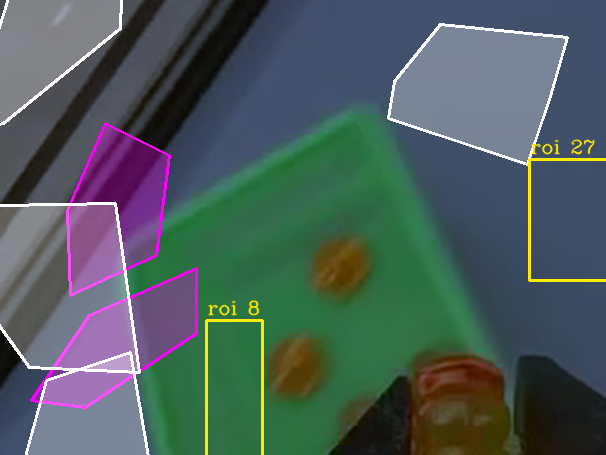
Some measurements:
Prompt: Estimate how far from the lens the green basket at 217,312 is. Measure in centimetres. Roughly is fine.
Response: Looks like 34 cm.

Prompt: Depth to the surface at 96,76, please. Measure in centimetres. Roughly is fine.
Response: It's roughly 175 cm from the lens.

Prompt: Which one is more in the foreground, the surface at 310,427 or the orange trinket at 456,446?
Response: It's the orange trinket at 456,446.

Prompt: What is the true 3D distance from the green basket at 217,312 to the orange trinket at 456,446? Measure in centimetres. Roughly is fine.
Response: About 25 cm.

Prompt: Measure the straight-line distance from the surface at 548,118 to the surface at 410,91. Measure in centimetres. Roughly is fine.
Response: They're about 7 cm apart.

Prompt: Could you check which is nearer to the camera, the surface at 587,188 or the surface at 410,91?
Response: The surface at 587,188, it seems.

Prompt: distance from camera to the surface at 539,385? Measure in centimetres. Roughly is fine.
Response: Looks like 9 cm.

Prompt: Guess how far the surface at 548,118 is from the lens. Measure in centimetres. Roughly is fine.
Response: Maybe 32 cm.

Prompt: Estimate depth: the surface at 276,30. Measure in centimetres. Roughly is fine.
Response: Its depth is about 42 cm.

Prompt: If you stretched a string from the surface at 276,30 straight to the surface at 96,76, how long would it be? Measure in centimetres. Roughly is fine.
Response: Estimated: 141 cm.

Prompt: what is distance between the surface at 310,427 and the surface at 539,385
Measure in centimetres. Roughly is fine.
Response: 22 cm or so.

